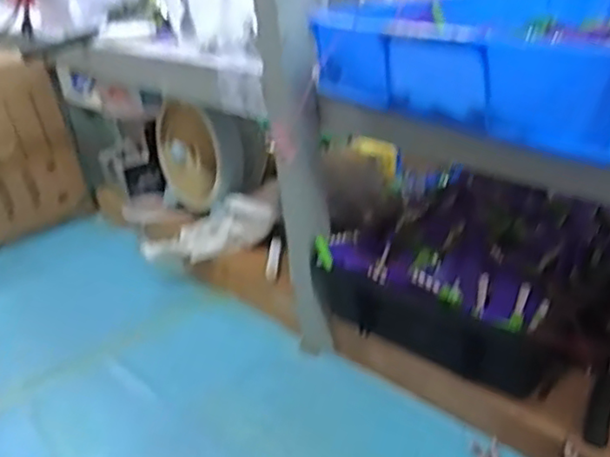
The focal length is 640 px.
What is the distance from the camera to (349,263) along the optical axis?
0.746 metres

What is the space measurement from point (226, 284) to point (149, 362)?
17.6cm

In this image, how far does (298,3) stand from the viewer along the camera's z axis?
26.90 inches

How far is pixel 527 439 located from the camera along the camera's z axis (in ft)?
2.056

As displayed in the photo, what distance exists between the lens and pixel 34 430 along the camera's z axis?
2.667ft

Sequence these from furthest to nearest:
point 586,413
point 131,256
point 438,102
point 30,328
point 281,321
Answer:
point 131,256
point 30,328
point 281,321
point 586,413
point 438,102

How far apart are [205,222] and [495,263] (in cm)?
55.3

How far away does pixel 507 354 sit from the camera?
0.637 meters

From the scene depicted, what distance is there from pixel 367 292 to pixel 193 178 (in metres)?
0.501

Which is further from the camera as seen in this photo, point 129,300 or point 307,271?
point 129,300

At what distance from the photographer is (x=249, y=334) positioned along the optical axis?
0.930 meters

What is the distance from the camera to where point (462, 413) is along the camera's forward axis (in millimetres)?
698

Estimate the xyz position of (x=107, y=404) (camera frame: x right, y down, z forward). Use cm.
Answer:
(-24.5, 22.2, 84.0)

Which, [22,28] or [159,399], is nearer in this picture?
[159,399]

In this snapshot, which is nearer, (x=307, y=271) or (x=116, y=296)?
(x=307, y=271)

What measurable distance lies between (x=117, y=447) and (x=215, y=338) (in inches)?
8.36

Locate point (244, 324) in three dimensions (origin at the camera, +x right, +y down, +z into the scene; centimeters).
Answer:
(-8.5, 14.1, 95.3)

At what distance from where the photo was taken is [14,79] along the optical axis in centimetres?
120.8

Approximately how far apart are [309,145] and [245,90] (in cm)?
14.3

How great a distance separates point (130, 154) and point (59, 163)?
14.5cm

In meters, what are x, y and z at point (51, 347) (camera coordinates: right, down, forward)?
(-0.363, 0.173, 0.983)

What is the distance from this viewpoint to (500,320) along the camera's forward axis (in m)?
0.644

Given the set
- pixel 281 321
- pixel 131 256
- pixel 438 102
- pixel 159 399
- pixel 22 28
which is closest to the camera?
pixel 438 102
